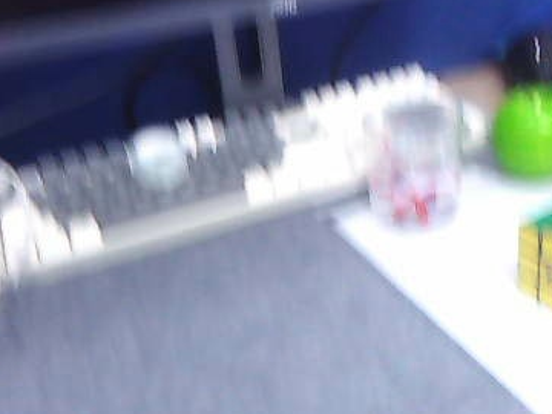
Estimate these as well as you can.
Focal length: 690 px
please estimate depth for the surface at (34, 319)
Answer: 46.4 cm
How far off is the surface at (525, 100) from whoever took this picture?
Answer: 59.4 cm
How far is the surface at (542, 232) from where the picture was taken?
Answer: 42.5 cm
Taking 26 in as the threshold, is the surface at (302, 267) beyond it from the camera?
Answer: No
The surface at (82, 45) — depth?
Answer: 51.6 cm
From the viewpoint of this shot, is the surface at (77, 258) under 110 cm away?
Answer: Yes
